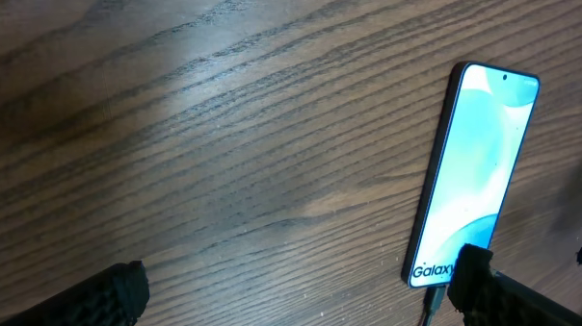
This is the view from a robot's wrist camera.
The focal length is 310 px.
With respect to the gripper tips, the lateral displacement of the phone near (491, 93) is 5.1 inches right.
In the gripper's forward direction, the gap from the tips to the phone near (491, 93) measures 5.1 inches.
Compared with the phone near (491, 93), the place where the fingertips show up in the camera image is lower.
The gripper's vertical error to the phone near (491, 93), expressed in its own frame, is 1.1 inches up.
